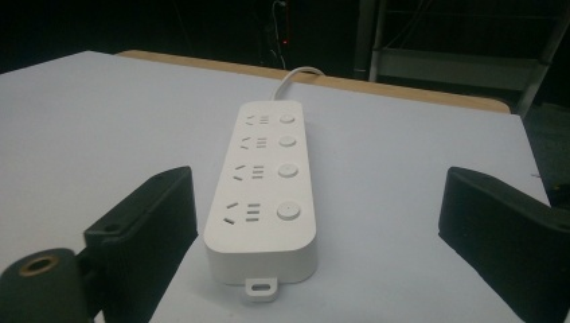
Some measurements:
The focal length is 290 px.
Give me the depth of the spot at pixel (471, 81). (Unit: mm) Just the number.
1577

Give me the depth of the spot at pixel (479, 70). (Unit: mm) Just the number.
1530

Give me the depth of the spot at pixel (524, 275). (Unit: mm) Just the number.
68

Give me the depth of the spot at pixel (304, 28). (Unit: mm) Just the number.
2022

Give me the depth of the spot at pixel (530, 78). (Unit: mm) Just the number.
1393

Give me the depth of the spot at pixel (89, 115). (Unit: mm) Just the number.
380

